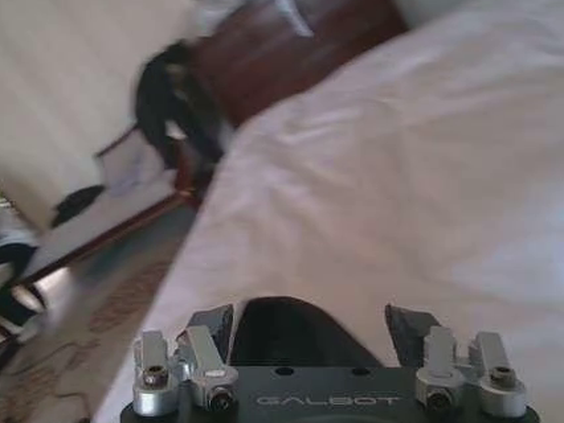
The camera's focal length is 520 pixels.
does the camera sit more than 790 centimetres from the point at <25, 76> No
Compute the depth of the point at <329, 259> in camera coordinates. Approximately 65 centimetres.
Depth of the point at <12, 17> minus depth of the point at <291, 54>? About 60 centimetres further away.
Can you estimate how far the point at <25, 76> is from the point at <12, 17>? Close to 40 centimetres.
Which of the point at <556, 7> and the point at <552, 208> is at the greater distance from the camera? The point at <556, 7> sits farther back.
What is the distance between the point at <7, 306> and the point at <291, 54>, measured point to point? Straight line: 242 centimetres.
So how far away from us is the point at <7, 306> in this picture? The depth is 337 centimetres.
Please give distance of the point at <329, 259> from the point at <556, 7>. 69 centimetres or so.
